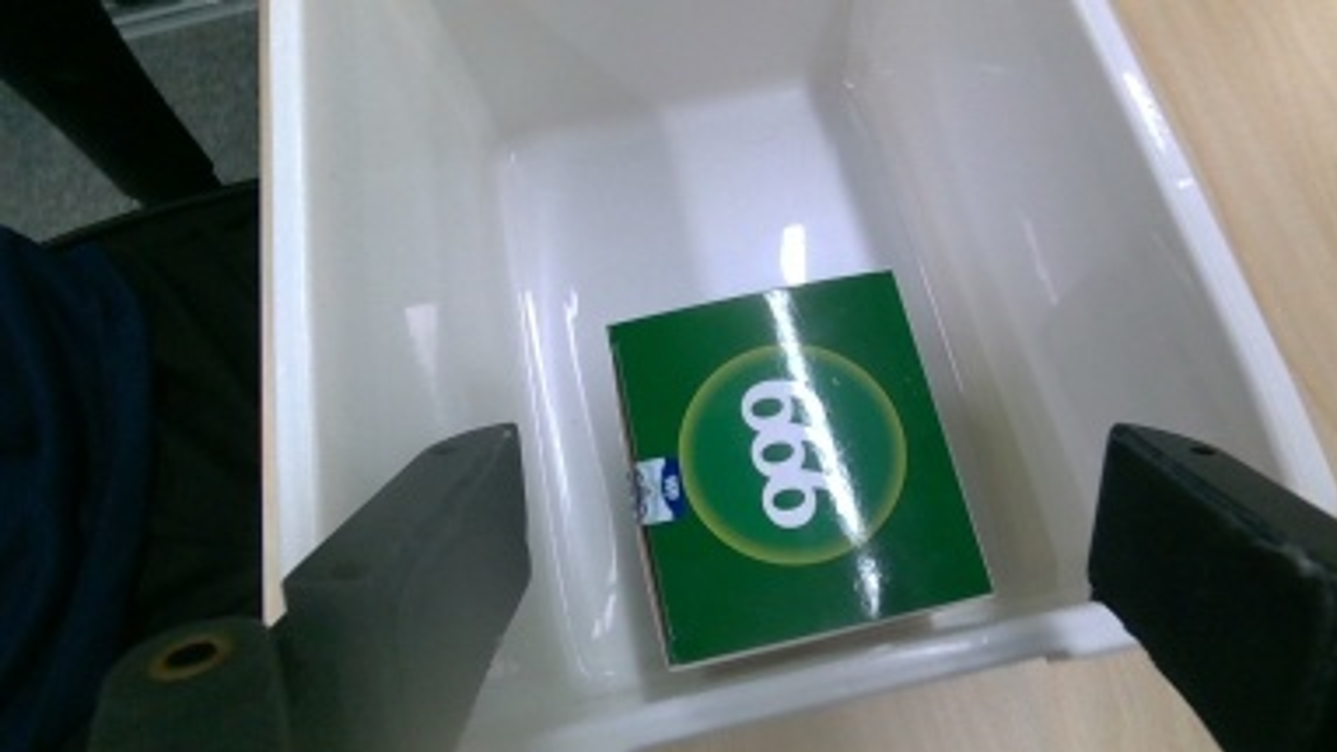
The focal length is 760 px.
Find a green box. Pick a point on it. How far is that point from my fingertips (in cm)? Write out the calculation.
Where the fingertips would meet: pixel (801, 463), depth: about 11.2 cm
Green box: pixel (806, 526), depth: about 17.4 cm
Forward = object depth - fingertip depth = 17.4 - 11.2 = 6.2 cm
Right of the fingertips: about 0.6 cm
Down from the fingertips: about 1.8 cm
Straight-line distance = sqrt(forward^2 + right^2 + down^2) = sqrt(6.2^2 + 0.6^2 + 1.8^2) = 6.5 cm
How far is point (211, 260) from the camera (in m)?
0.393
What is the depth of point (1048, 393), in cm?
21.0
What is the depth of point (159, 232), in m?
0.437
